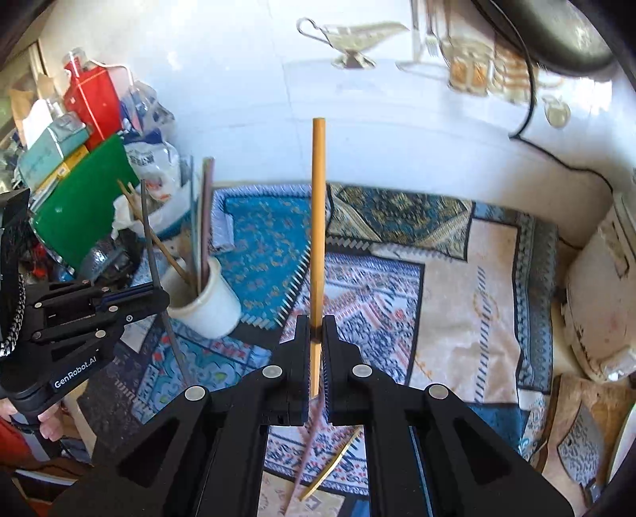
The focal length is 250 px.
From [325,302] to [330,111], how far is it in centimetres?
26.9

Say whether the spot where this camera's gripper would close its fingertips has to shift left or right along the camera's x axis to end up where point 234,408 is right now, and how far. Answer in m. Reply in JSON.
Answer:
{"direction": "left", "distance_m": 0.023}

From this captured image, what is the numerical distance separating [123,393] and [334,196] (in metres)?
0.499

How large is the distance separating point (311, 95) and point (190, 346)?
0.402 meters

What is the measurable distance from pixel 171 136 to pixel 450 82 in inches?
20.26

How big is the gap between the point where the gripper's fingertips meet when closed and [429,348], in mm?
216

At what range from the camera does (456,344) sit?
0.868 feet

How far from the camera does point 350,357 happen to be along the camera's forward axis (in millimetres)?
88

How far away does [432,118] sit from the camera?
0.251 meters

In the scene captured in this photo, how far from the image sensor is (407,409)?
62 mm

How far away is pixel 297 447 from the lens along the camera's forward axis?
0.226m

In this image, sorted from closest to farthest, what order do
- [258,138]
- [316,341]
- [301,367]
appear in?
[301,367] < [316,341] < [258,138]

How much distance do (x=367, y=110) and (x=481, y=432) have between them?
34.6cm

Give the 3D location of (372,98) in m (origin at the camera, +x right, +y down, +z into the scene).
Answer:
(0.080, -0.214, 0.260)

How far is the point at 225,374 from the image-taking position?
29.1 cm

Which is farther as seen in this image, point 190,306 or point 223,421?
point 190,306

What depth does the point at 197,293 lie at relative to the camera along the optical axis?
0.307m

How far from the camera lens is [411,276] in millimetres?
338

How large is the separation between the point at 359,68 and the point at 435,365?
1.252ft

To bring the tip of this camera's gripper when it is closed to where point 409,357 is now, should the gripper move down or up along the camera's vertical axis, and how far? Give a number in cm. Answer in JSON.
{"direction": "down", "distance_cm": 7.9}

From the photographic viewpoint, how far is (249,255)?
1.335ft

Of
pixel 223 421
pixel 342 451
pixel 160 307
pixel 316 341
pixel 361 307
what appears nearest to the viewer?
pixel 223 421

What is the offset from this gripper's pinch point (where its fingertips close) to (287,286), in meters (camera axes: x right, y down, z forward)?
(-0.035, -0.002, 0.231)

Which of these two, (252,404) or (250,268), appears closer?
(252,404)

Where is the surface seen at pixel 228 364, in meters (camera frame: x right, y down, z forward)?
(-0.111, 0.136, 0.298)

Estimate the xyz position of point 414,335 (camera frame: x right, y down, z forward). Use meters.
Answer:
(0.132, 0.092, 0.284)

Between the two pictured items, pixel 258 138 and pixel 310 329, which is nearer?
pixel 310 329
